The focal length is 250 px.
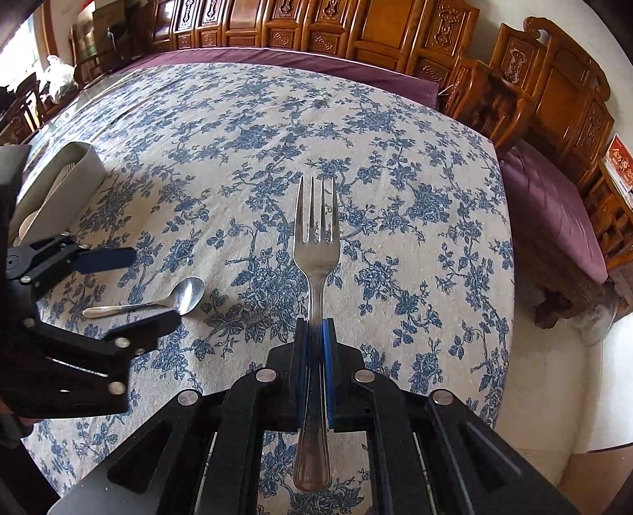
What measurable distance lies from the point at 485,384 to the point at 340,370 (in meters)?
0.178

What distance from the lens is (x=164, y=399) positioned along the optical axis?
0.459ft

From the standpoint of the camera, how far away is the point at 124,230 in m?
0.207

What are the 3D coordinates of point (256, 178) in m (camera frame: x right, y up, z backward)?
(-0.062, 0.083, -0.251)

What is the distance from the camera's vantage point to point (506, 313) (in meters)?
0.200

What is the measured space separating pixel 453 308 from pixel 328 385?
169 millimetres

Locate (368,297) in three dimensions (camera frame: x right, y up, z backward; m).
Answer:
(0.042, -0.032, -0.197)

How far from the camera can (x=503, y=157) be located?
454 millimetres

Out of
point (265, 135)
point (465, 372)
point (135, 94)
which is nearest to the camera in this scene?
point (465, 372)

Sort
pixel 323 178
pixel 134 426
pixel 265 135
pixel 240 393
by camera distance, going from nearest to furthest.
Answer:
pixel 240 393 → pixel 134 426 → pixel 323 178 → pixel 265 135

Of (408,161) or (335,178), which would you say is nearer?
(335,178)

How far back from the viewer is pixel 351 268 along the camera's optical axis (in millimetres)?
209

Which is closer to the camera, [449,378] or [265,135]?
[449,378]

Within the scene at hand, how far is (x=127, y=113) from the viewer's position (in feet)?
1.099

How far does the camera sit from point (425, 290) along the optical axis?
205 mm

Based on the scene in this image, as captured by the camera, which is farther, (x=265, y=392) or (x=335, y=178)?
(x=335, y=178)

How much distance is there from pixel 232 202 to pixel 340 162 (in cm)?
13.1

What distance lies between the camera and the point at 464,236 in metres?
0.241

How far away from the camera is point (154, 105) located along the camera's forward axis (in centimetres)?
34.4

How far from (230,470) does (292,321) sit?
0.143 metres

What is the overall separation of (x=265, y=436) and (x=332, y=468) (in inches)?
2.09

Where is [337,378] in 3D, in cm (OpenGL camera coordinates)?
(0.7, -4.1, -7.9)

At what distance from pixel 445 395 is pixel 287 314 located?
13.6cm
